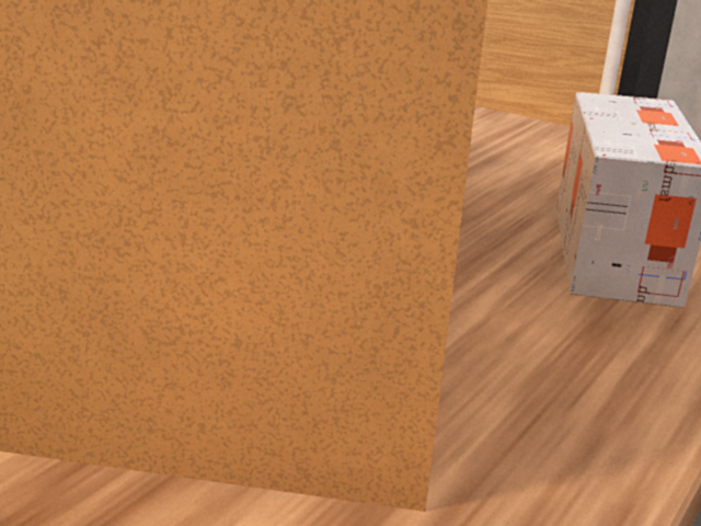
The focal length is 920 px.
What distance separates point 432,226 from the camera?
0.272 metres

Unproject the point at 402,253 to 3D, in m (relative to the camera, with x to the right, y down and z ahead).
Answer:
(0.016, -0.003, 0.277)

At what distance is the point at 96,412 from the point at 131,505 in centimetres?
3.4

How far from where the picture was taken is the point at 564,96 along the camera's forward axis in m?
1.891

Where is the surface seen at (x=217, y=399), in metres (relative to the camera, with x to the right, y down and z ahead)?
(-0.045, 0.046, 0.308)

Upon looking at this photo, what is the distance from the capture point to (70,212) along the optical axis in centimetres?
28.5

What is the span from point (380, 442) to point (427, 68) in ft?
0.410

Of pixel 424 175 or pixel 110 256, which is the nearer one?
pixel 424 175

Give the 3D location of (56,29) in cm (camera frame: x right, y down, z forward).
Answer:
(-8.4, -6.7, 26.1)

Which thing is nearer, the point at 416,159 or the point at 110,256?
the point at 416,159

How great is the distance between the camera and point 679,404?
387mm

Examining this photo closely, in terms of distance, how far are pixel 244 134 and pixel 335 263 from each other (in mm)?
48

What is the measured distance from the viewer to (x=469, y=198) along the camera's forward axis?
0.587 m

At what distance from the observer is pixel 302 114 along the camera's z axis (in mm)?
263

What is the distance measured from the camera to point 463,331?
17.00 inches

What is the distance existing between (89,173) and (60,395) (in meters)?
0.084

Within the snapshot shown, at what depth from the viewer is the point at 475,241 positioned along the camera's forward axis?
20.74 inches

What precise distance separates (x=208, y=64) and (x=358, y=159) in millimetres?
50

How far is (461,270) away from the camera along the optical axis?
0.492 m

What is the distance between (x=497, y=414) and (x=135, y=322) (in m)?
0.154
